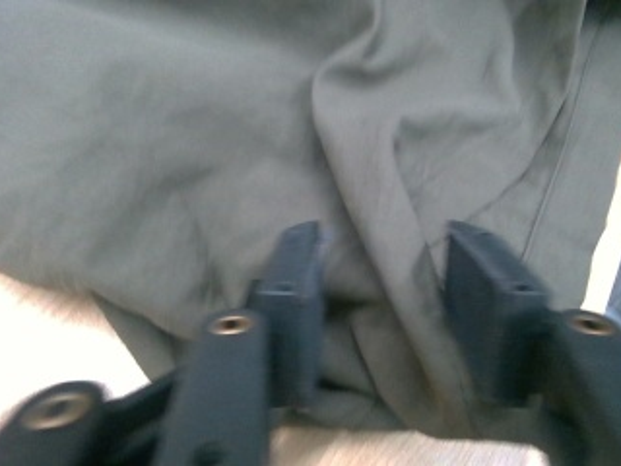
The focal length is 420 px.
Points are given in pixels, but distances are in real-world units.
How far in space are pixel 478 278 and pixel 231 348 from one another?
0.05 m

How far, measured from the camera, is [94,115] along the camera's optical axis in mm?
148

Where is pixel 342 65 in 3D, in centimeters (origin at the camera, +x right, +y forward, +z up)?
(1.3, 16.4, 6.6)

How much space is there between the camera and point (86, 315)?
12.3 cm

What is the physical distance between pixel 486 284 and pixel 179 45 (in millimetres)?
148

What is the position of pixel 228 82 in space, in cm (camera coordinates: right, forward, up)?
(-3.0, 15.8, 5.6)

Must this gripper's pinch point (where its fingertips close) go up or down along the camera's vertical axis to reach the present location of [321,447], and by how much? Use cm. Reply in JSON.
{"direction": "down", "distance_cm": 4.8}

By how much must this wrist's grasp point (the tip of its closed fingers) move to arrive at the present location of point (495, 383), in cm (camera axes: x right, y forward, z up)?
(1.7, -3.7, -2.0)

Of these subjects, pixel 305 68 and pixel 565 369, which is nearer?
pixel 565 369

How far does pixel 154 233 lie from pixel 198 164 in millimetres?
29

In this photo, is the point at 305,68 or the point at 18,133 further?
the point at 305,68

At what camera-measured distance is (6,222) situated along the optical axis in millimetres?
122

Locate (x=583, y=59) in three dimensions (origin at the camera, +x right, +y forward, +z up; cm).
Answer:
(12.0, 17.5, 7.6)

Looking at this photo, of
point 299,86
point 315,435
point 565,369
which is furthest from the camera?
point 299,86

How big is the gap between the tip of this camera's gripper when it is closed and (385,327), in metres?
0.02

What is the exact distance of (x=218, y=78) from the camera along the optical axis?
0.519ft

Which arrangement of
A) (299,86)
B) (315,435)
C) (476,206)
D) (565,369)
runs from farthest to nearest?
1. (299,86)
2. (476,206)
3. (315,435)
4. (565,369)

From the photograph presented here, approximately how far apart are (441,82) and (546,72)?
49mm

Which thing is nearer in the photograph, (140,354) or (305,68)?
(140,354)

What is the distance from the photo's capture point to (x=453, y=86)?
0.17 meters

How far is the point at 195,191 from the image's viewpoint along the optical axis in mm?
141

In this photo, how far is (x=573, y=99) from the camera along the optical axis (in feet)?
0.55

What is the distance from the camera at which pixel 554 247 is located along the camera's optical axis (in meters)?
0.14

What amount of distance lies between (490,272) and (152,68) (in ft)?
0.46

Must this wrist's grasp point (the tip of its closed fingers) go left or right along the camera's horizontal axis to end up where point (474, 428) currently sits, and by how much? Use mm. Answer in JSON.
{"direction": "right", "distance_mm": 19}

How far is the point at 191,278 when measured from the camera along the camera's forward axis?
12.2cm

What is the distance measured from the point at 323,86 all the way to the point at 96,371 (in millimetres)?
120
